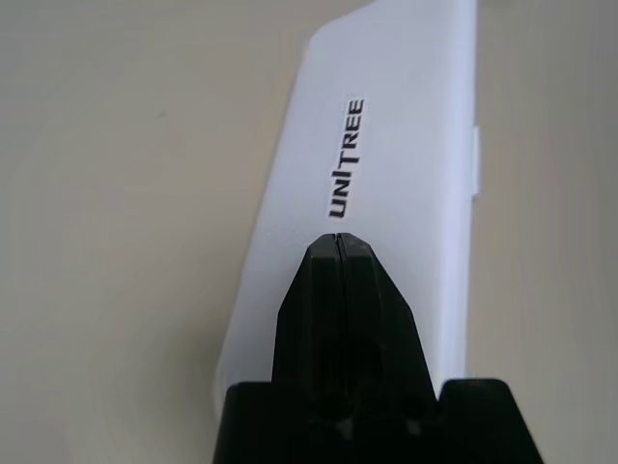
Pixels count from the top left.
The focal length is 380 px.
- closer one (the spot at pixel (503, 246), the spot at pixel (208, 436)): The spot at pixel (208, 436).
- farther from viewpoint the spot at pixel (345, 316) vs the spot at pixel (323, 174): The spot at pixel (323, 174).
- the spot at pixel (206, 128) farther than the spot at pixel (148, 390) by: 5.3 cm.
- distance from camera to the spot at pixel (438, 443): 5.6 cm.
